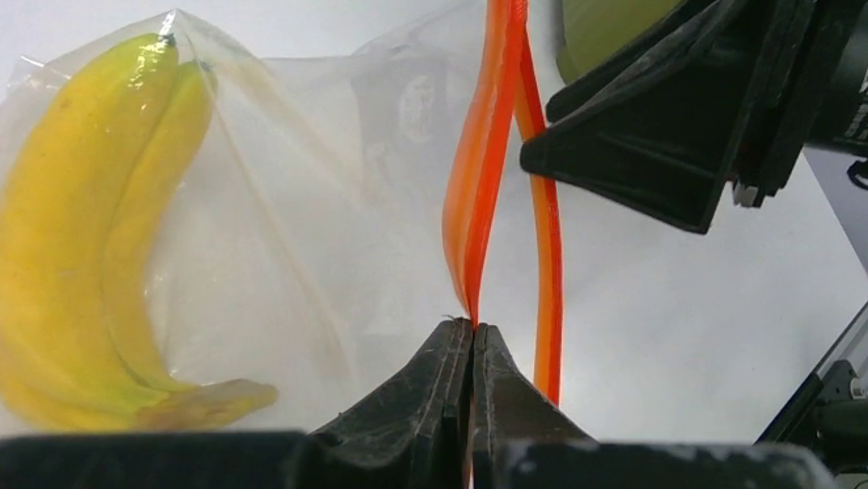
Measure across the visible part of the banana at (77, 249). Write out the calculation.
Physical size ≈ 17.1 cm
Opposite edges: (72, 404), (84, 67)
Size in pixels = √((84 - 72)² + (404 - 67)²) = 337 px
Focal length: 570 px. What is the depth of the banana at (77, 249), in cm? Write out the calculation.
Depth = focal length × physical size / size in pixels = 570 × 17.1 / 337 = 28.9 cm
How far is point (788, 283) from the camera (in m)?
0.63
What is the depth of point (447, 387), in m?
0.10
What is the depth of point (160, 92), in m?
0.31
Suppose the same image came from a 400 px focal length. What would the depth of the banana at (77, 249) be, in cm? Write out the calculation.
Depth = focal length × physical size / size in pixels = 400 × 17.1 / 337 = 20.3 cm
